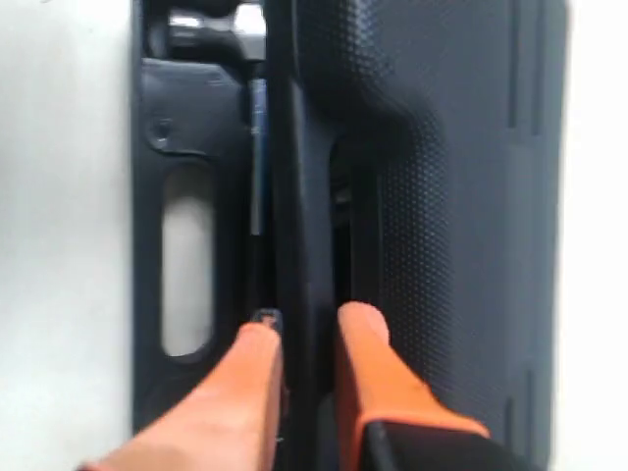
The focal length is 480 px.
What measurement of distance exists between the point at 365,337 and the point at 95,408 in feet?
0.633

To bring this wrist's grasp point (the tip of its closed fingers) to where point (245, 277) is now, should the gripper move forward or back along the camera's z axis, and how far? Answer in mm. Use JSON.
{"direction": "forward", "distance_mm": 106}

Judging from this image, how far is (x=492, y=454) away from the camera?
62mm

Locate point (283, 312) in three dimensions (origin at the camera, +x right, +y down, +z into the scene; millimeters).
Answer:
(-7, 23, 117)

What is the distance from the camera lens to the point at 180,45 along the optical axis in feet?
0.722

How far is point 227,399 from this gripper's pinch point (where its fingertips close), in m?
0.046

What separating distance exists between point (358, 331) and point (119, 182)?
0.181 meters

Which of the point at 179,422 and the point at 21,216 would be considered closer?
the point at 179,422

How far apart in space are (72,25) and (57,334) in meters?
0.148

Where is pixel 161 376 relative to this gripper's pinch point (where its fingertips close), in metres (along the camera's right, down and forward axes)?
(-0.069, 0.041, 0.104)

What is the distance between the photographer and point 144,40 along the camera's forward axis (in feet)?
0.726

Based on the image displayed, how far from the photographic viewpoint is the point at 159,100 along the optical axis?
0.714ft

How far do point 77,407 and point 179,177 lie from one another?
0.121 m

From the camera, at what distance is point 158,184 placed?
8.78 inches

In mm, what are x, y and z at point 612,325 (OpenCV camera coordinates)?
(231, 83, 376)

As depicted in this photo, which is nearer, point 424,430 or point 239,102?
point 424,430

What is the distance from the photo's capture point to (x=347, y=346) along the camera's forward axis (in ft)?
0.311

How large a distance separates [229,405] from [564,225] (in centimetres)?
34.4

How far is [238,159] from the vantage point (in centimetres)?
22.8

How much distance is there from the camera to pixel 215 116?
0.738 feet

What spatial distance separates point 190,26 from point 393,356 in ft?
0.602

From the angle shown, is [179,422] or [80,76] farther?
[80,76]

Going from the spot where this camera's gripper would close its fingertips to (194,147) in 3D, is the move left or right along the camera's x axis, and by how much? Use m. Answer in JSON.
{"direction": "left", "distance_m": 0.053}

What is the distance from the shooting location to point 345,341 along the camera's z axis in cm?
9.7

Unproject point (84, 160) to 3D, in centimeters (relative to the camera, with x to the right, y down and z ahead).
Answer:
(-11.1, -2.8, 23.7)
